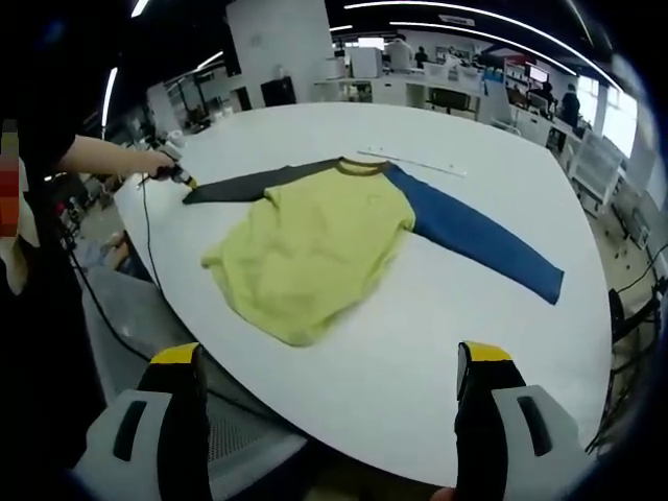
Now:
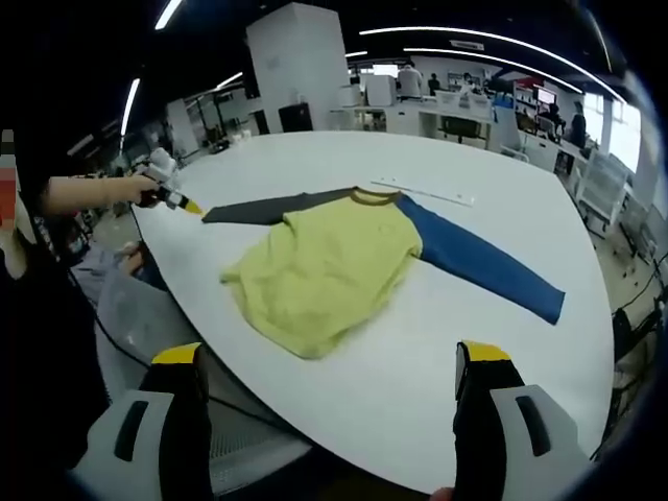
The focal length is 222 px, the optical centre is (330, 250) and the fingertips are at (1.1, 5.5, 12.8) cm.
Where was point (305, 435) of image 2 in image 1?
[298, 428]
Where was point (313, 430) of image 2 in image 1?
[306, 422]
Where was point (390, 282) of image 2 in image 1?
[382, 258]
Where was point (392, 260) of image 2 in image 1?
[383, 235]
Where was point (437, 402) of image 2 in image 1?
[435, 388]
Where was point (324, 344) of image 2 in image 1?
[313, 329]
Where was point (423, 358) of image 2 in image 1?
[419, 341]
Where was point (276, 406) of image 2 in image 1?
[265, 398]
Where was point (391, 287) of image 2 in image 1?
[383, 264]
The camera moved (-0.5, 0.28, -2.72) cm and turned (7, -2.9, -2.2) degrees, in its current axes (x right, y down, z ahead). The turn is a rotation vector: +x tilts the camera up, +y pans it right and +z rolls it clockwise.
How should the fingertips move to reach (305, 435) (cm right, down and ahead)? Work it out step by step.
Match in image 1: (298, 428)
Lens distortion: too large to triangulate
Depth by eye: about 19.3 cm
Right of the camera: about -3.0 cm
Down from the camera: about 22.1 cm
Offset = (right, down, depth) - fingertips = (-3.0, 22.1, 19.3) - (1.1, 5.5, 12.8) = (-4.1, 16.6, 6.5) cm
Between the fingers? no
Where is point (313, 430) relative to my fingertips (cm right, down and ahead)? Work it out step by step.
Match in image 1: (306, 422)
Lens distortion: too large to triangulate
Depth by eye: about 19.5 cm
Right of the camera: about -2.0 cm
Down from the camera: about 21.1 cm
Offset = (right, down, depth) - fingertips = (-2.0, 21.1, 19.5) - (1.1, 5.5, 12.8) = (-3.1, 15.6, 6.7) cm
Between the fingers? no
